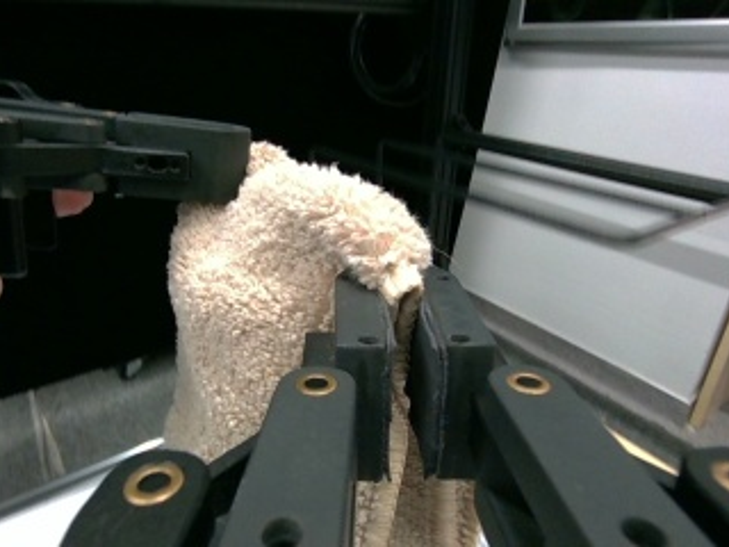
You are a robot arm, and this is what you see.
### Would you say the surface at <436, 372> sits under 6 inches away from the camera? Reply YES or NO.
YES

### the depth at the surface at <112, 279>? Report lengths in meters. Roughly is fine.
1.23 meters

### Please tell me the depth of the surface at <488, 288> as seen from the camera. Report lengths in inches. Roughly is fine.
69 inches

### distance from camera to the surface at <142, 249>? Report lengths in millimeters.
1241 millimeters

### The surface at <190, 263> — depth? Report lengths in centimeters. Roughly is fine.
15 centimeters

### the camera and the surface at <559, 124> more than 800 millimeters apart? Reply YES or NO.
YES

